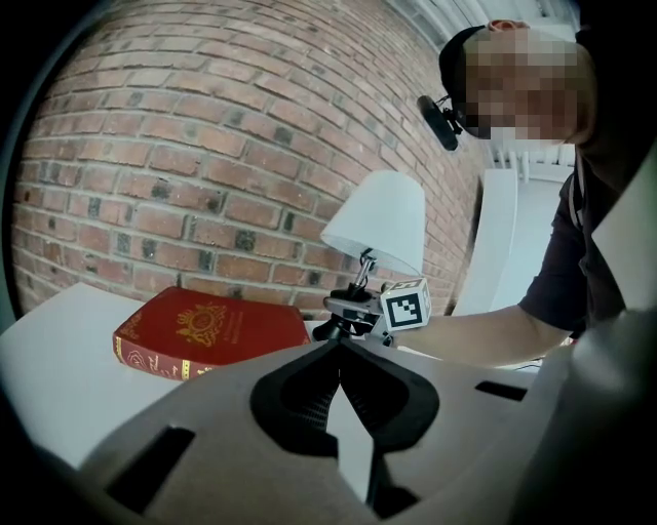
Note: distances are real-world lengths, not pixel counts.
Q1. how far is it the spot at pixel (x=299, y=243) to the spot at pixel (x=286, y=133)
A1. 24.4 cm

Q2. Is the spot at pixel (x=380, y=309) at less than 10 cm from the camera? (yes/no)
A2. no

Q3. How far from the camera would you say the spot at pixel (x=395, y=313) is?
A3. 23.4 cm

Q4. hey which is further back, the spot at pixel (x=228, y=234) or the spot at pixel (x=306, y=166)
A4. the spot at pixel (x=306, y=166)

